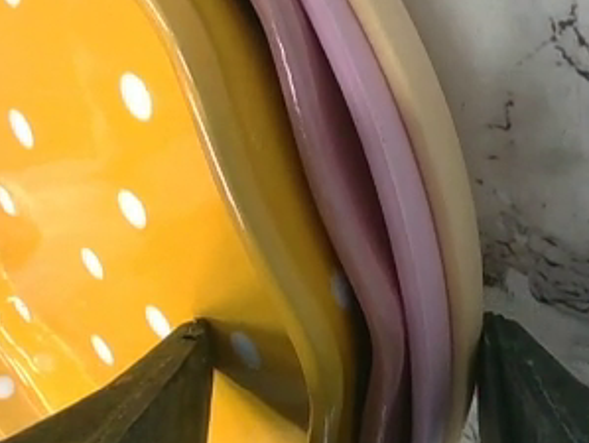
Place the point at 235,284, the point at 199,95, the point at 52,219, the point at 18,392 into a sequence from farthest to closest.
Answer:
the point at 18,392 → the point at 52,219 → the point at 235,284 → the point at 199,95

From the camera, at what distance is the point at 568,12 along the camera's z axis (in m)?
0.119

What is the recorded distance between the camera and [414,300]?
112 mm

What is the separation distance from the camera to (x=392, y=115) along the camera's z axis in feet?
0.360

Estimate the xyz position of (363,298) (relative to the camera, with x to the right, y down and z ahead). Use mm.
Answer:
(10, 11, 112)

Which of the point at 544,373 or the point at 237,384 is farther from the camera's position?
the point at 237,384

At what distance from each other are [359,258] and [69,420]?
0.144 feet

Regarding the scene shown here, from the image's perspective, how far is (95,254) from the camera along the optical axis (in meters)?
0.178

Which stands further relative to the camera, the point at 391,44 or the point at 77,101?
the point at 77,101

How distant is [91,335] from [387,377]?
0.106 meters

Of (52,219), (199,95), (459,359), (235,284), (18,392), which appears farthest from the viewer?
(18,392)

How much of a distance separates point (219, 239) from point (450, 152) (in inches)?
1.84

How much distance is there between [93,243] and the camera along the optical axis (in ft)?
0.581

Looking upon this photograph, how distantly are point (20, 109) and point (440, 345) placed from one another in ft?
0.355

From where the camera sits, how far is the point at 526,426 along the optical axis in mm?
102

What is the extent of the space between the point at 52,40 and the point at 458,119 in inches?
3.10

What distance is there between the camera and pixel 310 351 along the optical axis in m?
0.108

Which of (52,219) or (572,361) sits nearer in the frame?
(572,361)

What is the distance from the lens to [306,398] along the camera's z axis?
140 mm

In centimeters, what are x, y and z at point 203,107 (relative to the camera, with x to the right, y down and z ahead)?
(-1.1, -1.5, 10.2)

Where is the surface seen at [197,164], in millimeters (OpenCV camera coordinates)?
(-16, -10, 138)

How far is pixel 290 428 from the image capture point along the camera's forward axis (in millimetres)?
148

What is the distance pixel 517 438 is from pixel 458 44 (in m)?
0.069
